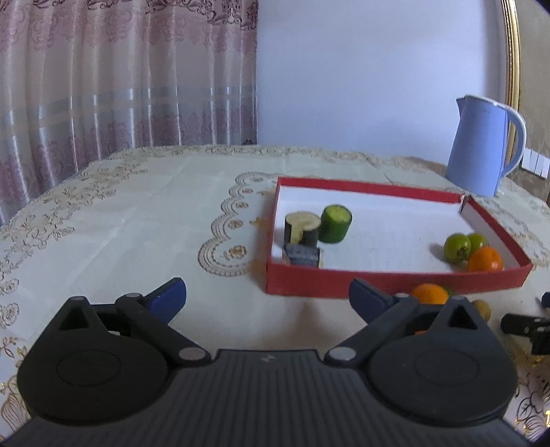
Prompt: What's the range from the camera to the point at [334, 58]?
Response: 99.5 cm

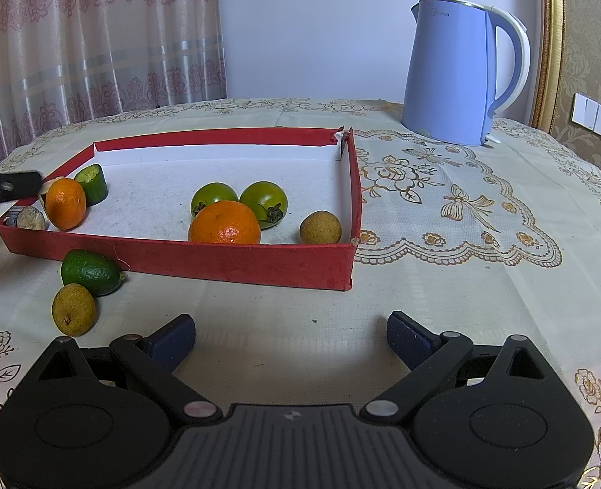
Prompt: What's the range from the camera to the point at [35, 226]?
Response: 20.3 cm

